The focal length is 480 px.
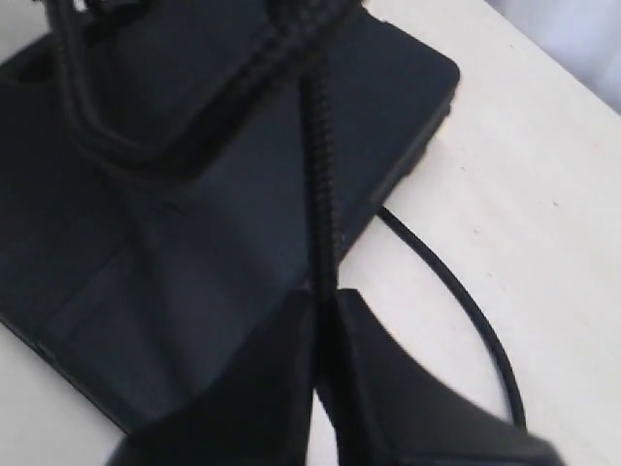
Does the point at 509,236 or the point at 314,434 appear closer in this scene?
the point at 314,434

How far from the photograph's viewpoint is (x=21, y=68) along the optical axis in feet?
0.844

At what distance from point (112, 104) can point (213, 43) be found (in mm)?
69

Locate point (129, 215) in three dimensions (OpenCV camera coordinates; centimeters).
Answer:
(-8.5, 0.0, 22.8)

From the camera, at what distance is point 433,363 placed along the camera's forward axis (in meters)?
0.269

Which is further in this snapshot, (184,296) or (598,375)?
(598,375)

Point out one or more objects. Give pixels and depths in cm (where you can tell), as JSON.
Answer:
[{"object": "cord", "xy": [319, 175]}, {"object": "case", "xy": [195, 244], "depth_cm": 22.6}]

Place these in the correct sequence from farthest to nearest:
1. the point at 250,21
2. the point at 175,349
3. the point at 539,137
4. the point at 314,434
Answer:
the point at 539,137 > the point at 250,21 > the point at 314,434 > the point at 175,349

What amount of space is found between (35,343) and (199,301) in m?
0.067

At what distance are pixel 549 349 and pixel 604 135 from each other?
0.198 metres

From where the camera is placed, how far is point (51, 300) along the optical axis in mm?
206

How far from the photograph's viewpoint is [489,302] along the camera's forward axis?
0.294m

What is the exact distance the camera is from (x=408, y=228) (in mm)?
311

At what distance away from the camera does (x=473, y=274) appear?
302 mm

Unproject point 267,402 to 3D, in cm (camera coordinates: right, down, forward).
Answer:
(-0.6, 2.7, 6.9)

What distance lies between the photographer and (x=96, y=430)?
0.228m

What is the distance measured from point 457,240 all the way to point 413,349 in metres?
0.082

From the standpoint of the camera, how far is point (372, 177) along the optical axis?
10.02 inches
